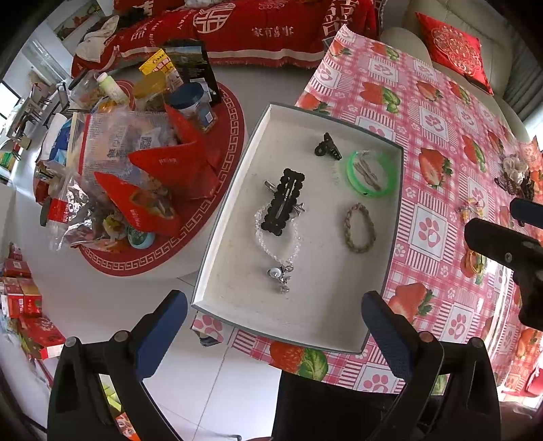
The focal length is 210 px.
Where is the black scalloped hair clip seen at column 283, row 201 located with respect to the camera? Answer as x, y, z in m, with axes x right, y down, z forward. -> (0.012, -0.037, 0.252)
